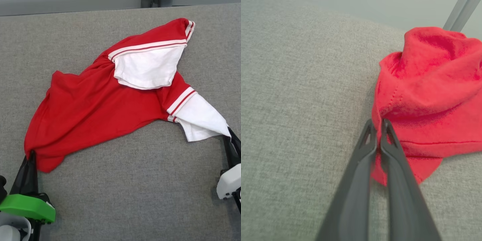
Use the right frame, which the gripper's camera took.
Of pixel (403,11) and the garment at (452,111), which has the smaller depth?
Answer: The garment at (452,111).
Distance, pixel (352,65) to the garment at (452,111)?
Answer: 11 centimetres.
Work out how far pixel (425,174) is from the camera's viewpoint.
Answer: 12 centimetres.
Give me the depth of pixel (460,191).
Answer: 12 centimetres.
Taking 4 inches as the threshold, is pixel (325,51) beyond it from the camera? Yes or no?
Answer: Yes.
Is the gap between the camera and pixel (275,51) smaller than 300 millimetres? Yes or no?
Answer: Yes.
